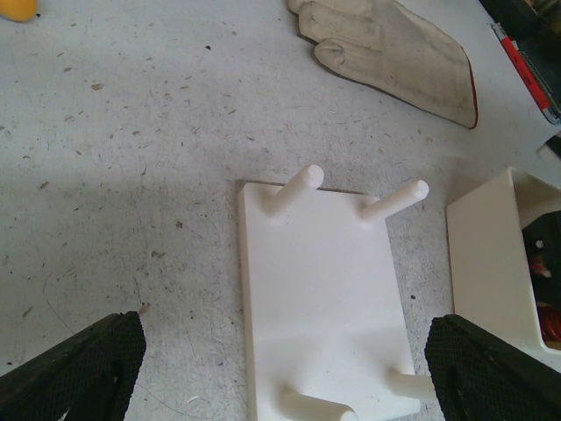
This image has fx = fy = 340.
What's the camera depth reading for the spot at pixel (212, 272)? Use cm.
21.8

Along the viewing direction, how far away is the spot at pixel (210, 381)? Use cm.
19.6

How much distance separates the camera from the spot at pixel (514, 357)? Use cm.
6.8

Not the pixel distance, the real one: how far is the spot at pixel (514, 357) from the spot at pixel (391, 341)? Use cm.
19.0

Measure how far the spot at pixel (60, 21) and the spot at pixel (512, 78) are from each other. Use cm.
56.9

does the spot at pixel (96, 42) sit further than 40 cm away from the lens
True or false?
false

Please determine whether the spot at pixel (512, 78) is closer to the camera than the spot at pixel (391, 341). True or false?
false

Checking: how far is the spot at pixel (60, 21) from my camera right now? Use cm.
22.9

